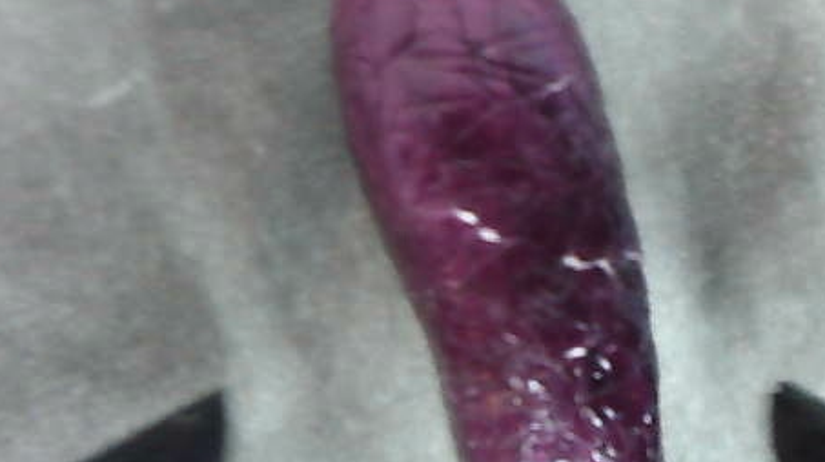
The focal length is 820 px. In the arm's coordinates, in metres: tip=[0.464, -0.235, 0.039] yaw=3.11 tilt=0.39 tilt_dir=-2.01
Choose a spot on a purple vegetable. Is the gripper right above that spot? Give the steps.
Purple vegetable: pixel (525, 301)
Spot straight below the gripper: (499, 413)
Gap right in the image ~ 0.001 m
Gap up in the image ~ 0.019 m
Image right, in the arm's axes = (cos(yaw), sin(yaw)) = (cos(3.11), sin(3.11)) = (-1.000, 0.032)
Image up, in the arm's axes = (-sin(yaw), cos(yaw)) = (-0.032, -1.000)
Move = gap right * image right + gap up * image up = 0.001 * (-1.000, 0.032) + 0.019 * (-0.032, -1.000) = (-0.002, -0.019) m
Goal = tip + move = (0.464, -0.235) + (-0.002, -0.019) = (0.462, -0.254) m
Distance to move = sqrt((-0.002)**2 + (-0.019)**2) = 0.019 m
Lined up (within 0.02 m)? 0.019 < 0.02, so yes
